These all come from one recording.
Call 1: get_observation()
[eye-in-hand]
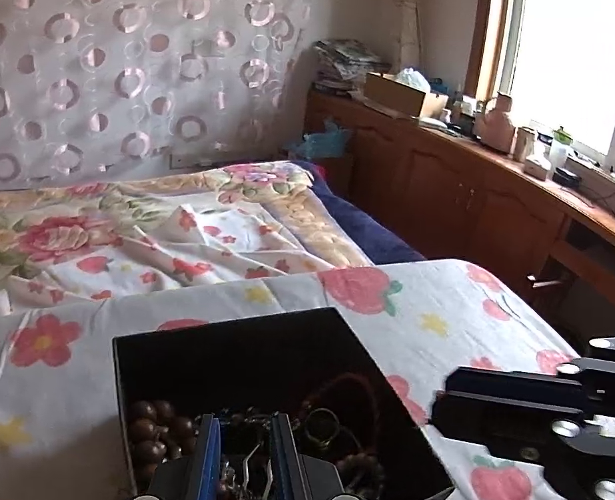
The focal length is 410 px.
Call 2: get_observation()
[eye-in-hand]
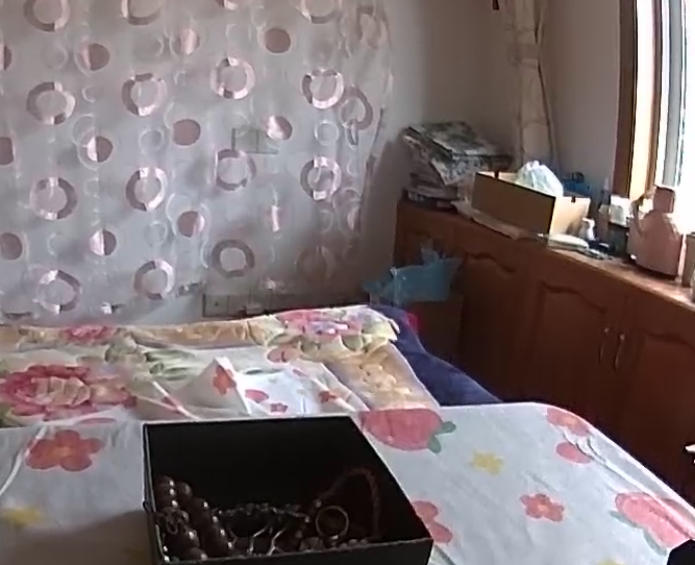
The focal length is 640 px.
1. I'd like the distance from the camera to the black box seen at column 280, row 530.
around 33.9 centimetres
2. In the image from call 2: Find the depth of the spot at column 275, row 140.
around 222.1 centimetres
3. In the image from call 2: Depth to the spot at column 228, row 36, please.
around 207.1 centimetres
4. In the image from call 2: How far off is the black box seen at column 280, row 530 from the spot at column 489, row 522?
around 14.8 centimetres
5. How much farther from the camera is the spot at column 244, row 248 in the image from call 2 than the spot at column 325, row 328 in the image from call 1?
203.4 centimetres
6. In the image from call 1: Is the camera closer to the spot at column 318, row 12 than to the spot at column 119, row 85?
no
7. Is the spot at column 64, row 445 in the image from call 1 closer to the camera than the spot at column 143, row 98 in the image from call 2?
yes
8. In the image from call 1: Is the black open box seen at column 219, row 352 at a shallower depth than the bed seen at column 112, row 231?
yes
